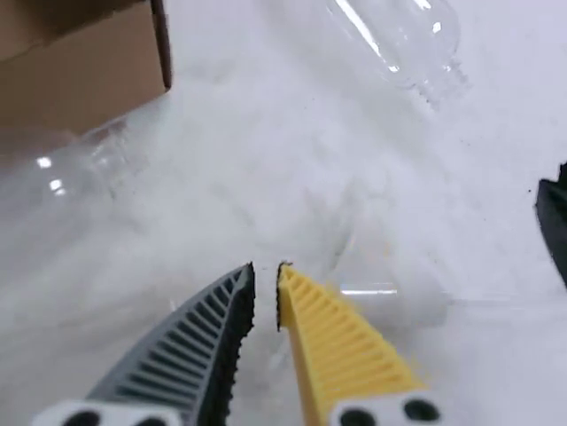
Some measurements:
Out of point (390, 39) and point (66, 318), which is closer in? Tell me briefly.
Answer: Point (66, 318), I think.
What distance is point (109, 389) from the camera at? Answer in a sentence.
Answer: I'd estimate 3.2 inches.
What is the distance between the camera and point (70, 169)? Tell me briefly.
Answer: Maybe 6.3 inches.
